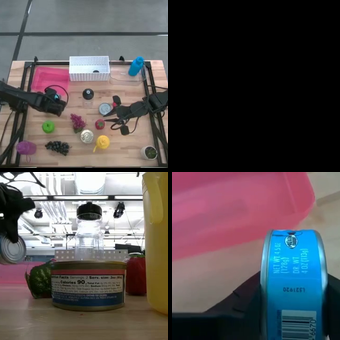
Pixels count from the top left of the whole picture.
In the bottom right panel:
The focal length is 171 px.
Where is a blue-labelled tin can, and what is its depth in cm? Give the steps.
Location: (293, 269)
Endpoints: (260, 284), (327, 284)
Span in pixels = 327 - 260 = 67 px
Actual span ~ 3.2 cm
Distance from the camera = focal length * actual span / span in pixels = 171 * 3.2 / 67 = 8.2 cm
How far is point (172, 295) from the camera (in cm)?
21.7
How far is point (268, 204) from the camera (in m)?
0.247
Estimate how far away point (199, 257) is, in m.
0.229
